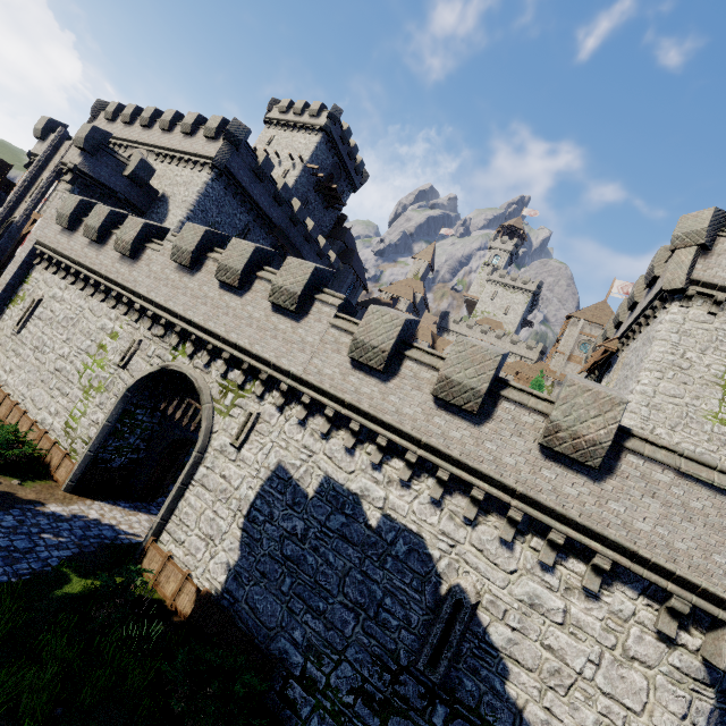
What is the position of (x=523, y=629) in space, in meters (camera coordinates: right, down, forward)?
(3.87, 6.41, 8.75)

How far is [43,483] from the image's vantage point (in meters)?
14.4

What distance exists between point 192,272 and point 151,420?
7.13 meters

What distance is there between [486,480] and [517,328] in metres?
75.4

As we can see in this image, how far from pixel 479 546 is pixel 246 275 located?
12210mm

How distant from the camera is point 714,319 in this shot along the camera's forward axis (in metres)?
15.7

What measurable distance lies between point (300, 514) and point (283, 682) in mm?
4342

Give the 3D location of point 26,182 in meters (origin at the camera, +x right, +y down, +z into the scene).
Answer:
(-26.00, -13.99, 28.06)

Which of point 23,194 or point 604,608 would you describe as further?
point 23,194

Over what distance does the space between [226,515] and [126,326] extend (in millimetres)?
10312

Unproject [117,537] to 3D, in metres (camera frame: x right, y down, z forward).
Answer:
(-9.22, 6.54, 13.62)

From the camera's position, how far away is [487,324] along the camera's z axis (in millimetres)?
73188

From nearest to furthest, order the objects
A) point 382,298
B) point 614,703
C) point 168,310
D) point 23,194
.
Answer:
point 614,703, point 168,310, point 23,194, point 382,298

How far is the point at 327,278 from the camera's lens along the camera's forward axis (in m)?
13.7

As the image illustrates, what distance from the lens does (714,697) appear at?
7555mm

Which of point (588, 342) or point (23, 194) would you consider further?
point (588, 342)

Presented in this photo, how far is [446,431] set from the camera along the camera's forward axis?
33.6ft

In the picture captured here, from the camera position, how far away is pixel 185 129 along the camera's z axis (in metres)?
29.8

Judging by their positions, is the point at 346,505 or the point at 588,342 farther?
the point at 588,342

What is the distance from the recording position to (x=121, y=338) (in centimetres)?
1653

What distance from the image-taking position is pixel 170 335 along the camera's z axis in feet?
51.1

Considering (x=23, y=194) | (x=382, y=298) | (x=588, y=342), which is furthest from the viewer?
(x=382, y=298)

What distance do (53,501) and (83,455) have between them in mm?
1861
